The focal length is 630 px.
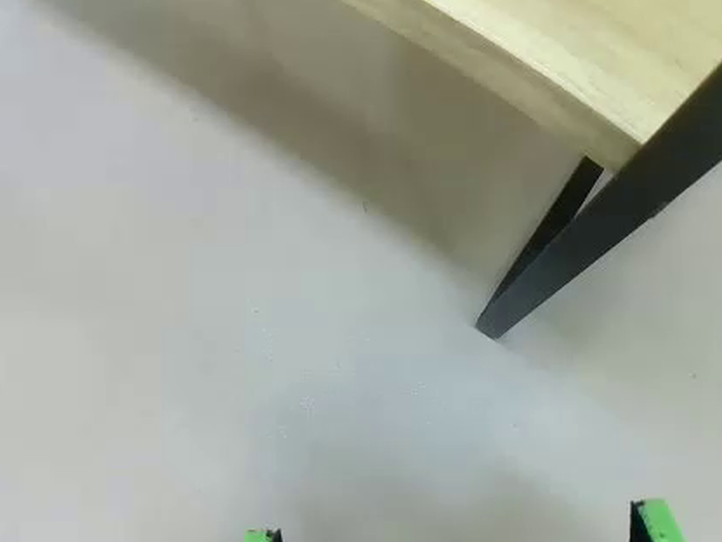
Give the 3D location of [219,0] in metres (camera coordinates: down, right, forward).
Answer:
(-0.142, -0.076, 0.307)

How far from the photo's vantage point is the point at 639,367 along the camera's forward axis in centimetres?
23.4

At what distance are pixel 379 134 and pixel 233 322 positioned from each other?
10.3 centimetres

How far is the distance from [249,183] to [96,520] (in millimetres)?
162

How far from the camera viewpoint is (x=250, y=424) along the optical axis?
24.8 cm

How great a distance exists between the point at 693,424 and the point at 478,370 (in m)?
0.09

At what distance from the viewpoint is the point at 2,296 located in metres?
0.28

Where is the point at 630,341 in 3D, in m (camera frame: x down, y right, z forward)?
(0.027, 0.108, 0.237)

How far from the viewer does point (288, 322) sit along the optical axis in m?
0.26

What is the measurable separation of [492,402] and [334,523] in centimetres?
7.9

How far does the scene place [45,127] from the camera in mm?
302

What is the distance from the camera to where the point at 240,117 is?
0.944ft

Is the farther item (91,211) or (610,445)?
(91,211)

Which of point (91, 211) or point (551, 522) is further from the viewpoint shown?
point (91, 211)

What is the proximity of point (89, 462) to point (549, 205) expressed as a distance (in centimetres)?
22.8

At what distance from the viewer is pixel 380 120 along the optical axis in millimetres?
279

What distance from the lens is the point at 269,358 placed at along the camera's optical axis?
0.836 feet

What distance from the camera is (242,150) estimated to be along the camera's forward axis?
283 mm

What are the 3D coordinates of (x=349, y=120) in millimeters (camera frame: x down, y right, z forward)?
(-68, -6, 280)

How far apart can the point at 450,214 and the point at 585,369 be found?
85 millimetres
